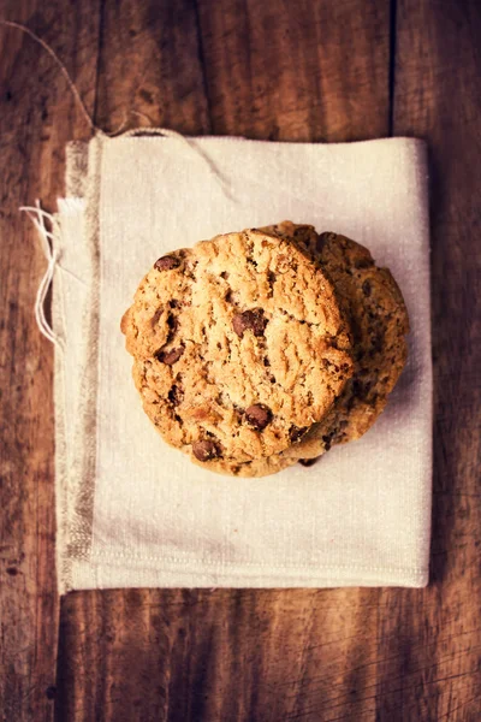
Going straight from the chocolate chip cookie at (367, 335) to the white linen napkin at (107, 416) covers 96 mm.
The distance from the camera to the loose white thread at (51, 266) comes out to 358 mm.
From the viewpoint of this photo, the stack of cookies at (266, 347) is 301 mm away.
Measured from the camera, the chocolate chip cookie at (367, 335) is 316 mm away.
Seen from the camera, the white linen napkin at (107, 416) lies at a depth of 348 mm.
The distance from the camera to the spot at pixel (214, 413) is 301 mm.
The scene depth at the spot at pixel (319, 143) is 356 mm.
